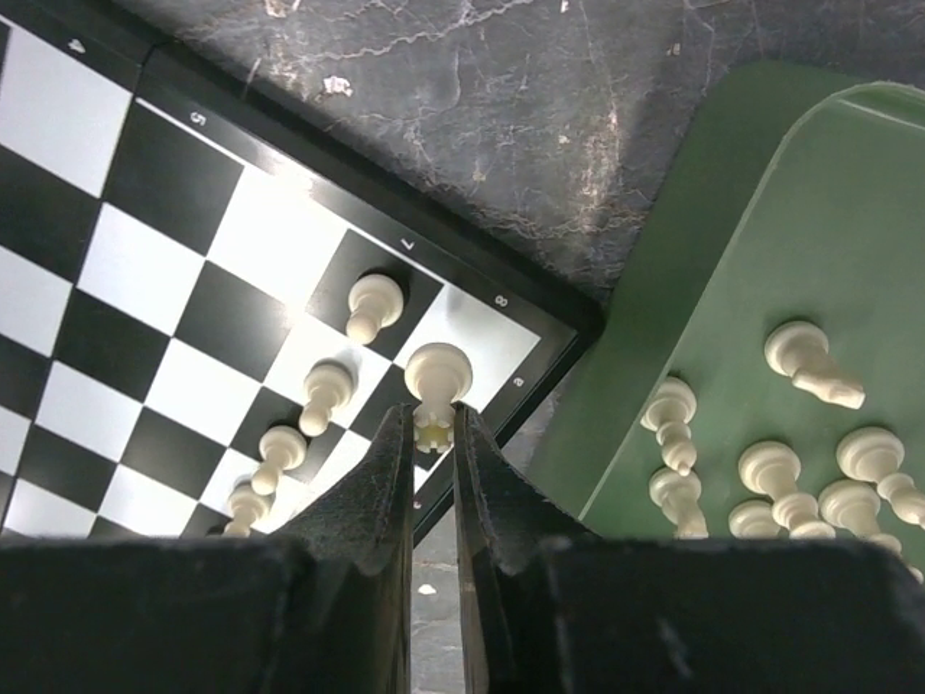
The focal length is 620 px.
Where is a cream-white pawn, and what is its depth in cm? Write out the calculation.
Location: (797, 343)
Edges: (776, 328), (856, 408)
Apparent span = sqrt((856 - 776)^2 + (408 - 328)^2) = 113 px
Physical span: about 3.2 cm
Depth = focal length * physical span / apparent span = 620 * 3.2 / 113 = 17.6 cm
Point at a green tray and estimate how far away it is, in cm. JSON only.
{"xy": [857, 210], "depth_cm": 17.3}
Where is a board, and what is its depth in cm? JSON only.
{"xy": [112, 234], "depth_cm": 18.1}
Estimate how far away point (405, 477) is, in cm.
10.2
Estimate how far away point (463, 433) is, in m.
0.122
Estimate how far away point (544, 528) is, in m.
0.078
